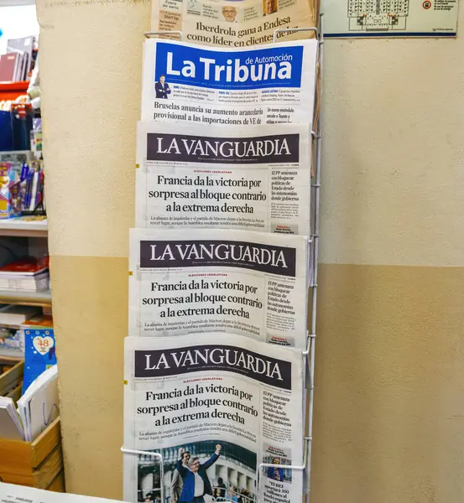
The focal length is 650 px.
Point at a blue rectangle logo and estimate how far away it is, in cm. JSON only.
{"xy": [230, 67], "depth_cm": 107.9}
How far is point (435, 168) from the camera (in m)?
1.160
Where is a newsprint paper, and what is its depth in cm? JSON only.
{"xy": [218, 284], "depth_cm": 111.1}
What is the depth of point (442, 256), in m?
1.179
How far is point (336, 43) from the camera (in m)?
1.149
